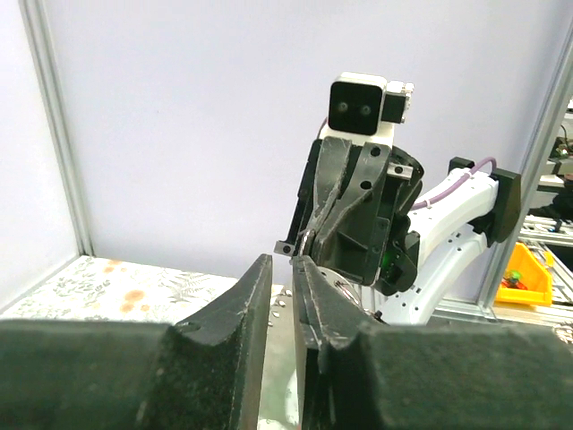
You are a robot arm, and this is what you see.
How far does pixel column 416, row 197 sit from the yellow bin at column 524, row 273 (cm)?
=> 70.3
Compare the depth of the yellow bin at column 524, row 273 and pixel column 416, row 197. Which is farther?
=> yellow bin at column 524, row 273
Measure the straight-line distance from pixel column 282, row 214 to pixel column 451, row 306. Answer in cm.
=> 44.5
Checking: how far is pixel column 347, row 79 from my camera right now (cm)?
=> 26.5
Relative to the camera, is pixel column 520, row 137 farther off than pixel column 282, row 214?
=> No.
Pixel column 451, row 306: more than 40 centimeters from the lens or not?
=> Yes.
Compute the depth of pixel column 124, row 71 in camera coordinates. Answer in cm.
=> 74.7
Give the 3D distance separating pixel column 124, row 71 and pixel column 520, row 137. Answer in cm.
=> 82.8
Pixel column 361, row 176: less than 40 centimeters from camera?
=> Yes.
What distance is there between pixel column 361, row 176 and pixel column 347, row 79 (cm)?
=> 8.4
